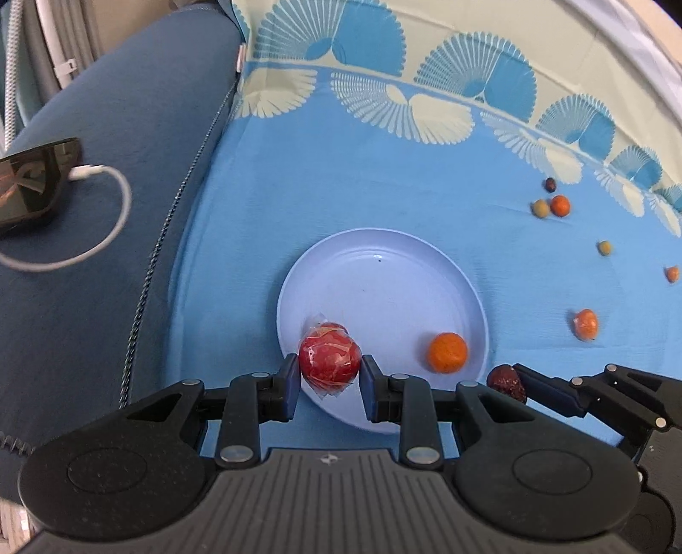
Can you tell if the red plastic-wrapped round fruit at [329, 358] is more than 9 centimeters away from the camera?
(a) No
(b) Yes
b
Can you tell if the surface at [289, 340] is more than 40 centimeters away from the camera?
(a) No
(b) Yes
a
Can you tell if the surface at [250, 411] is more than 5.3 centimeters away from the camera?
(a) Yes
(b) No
a
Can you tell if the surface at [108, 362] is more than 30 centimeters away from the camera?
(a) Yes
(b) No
b
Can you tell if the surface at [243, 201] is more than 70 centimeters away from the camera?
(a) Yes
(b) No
b
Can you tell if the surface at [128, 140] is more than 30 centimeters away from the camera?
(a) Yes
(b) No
b
